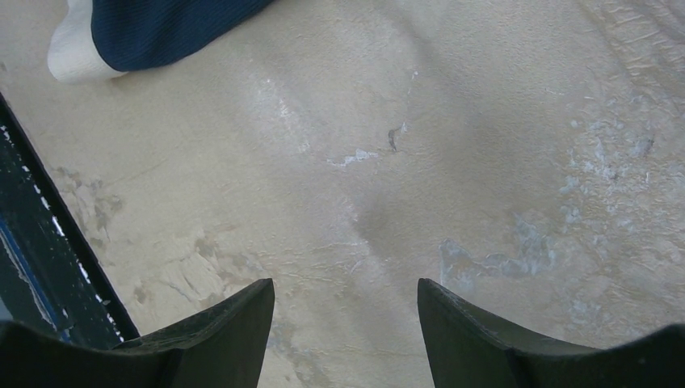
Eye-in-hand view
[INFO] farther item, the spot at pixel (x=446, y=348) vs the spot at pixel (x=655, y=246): The spot at pixel (x=655, y=246)
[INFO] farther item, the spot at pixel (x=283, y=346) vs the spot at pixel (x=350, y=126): The spot at pixel (x=283, y=346)
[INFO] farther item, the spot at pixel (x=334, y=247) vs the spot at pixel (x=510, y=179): The spot at pixel (x=334, y=247)
